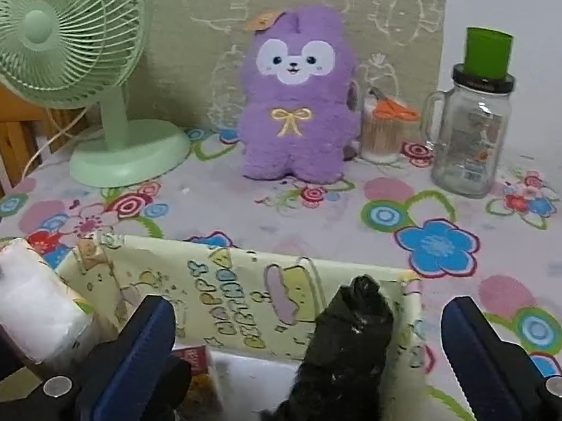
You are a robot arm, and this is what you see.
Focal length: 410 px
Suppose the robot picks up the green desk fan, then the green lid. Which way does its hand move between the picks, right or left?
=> Right.
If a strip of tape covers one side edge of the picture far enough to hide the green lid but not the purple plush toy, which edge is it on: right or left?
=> Right.
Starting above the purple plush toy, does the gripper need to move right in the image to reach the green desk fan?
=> No.
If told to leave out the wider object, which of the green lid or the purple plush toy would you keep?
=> The green lid.
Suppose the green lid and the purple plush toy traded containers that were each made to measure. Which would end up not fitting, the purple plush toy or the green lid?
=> The purple plush toy.
